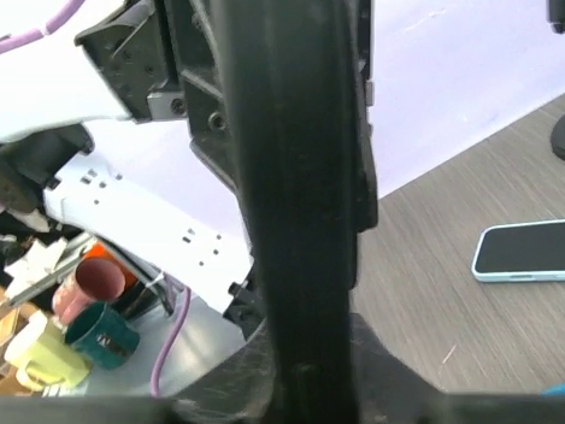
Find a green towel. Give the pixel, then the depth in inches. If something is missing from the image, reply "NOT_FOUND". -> NOT_FOUND
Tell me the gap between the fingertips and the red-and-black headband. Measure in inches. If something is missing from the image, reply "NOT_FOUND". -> NOT_FOUND
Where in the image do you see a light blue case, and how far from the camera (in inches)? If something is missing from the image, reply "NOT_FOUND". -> (555, 247), 18.6 inches
